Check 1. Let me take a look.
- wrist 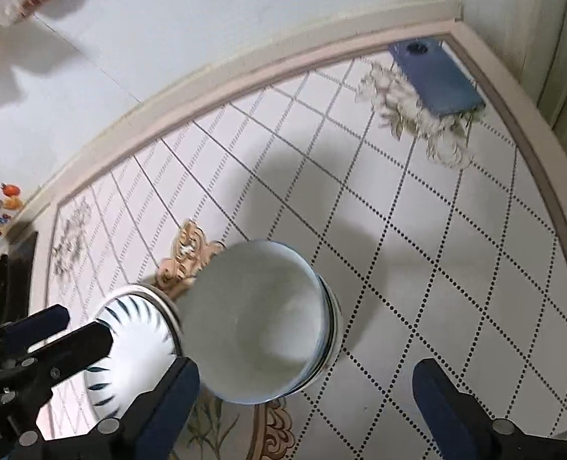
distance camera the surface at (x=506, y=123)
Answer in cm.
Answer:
Approx. 27 cm.
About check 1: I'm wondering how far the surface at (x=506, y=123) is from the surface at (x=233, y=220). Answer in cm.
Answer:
Approx. 33 cm.
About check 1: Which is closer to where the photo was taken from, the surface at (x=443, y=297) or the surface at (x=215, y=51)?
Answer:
The surface at (x=443, y=297).
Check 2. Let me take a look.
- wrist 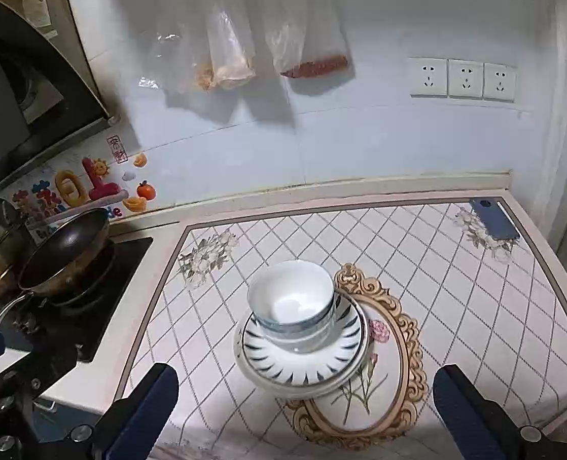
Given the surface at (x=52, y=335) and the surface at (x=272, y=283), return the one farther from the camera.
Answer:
The surface at (x=52, y=335).
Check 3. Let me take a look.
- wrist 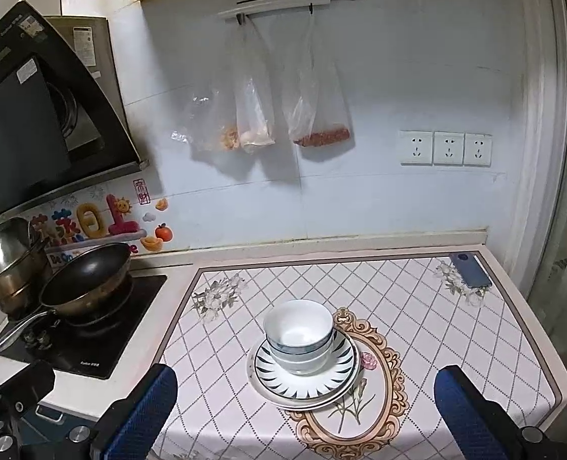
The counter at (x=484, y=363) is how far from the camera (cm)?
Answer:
Approx. 46 cm.
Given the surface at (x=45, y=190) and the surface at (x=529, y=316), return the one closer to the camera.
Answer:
The surface at (x=529, y=316).
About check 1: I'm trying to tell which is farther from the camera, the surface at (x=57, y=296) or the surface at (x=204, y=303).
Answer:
The surface at (x=57, y=296).
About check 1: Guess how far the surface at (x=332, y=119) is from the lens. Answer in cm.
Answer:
Approx. 36 cm.
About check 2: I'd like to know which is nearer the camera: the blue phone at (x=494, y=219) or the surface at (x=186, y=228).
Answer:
The blue phone at (x=494, y=219).
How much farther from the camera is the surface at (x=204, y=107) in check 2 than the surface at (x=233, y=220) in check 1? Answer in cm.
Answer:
30 cm.
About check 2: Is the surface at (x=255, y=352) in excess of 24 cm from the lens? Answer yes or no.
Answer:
Yes.
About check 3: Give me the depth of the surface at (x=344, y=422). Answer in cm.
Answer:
Approx. 42 cm.
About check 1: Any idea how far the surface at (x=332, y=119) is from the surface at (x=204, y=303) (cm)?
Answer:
Approx. 26 cm.
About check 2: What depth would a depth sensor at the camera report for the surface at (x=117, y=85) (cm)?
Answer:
Approx. 62 cm.
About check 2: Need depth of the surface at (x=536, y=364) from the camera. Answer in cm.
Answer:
Approx. 32 cm.
